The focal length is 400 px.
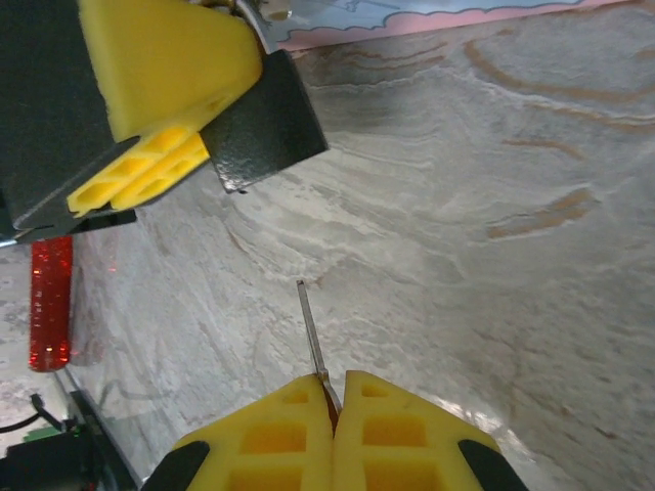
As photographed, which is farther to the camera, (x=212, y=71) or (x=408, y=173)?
(x=408, y=173)

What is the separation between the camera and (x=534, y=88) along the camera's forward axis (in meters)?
0.092

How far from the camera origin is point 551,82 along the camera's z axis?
8.9 centimetres

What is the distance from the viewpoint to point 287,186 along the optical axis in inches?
6.40

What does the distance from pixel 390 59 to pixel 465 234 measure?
2.40 inches

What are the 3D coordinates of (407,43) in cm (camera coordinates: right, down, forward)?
(2.4, -6.1, 11.9)

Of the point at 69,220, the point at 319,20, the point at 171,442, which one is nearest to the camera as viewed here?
the point at 69,220

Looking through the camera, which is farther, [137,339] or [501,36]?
[137,339]

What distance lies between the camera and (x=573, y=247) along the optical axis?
0.279 ft

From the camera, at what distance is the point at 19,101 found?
8.7cm

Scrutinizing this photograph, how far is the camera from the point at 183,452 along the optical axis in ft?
0.201

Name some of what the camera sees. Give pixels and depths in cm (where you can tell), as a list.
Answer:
- red glitter bar (49, 302): 45.1 cm
- marble-patterned tabletop (491, 205): 9.9 cm
- key (309, 332)

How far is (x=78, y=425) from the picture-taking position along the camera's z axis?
1.264 ft

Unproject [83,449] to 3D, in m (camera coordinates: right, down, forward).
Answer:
(-0.218, 0.181, 0.351)

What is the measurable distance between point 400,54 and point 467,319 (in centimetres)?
8.1

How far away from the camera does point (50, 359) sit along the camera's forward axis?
0.463 metres

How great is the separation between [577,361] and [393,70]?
3.70 inches

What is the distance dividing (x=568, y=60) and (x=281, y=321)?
0.415ft
